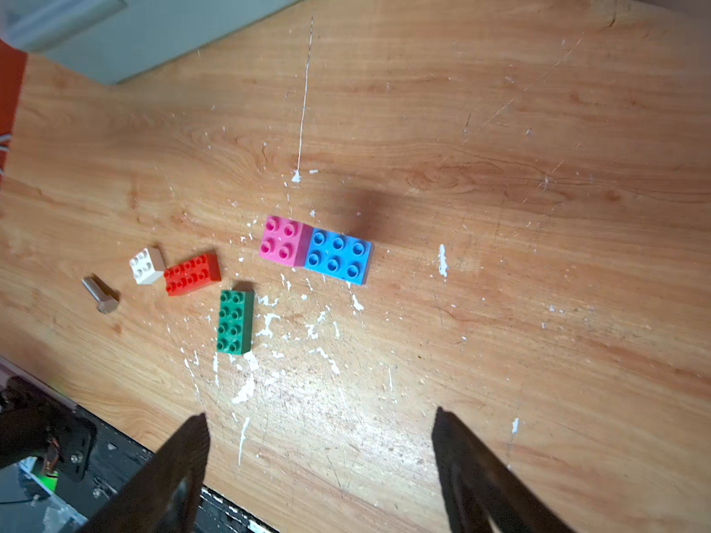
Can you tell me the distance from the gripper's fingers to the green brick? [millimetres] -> Right now, the green brick is 242mm from the gripper tips.
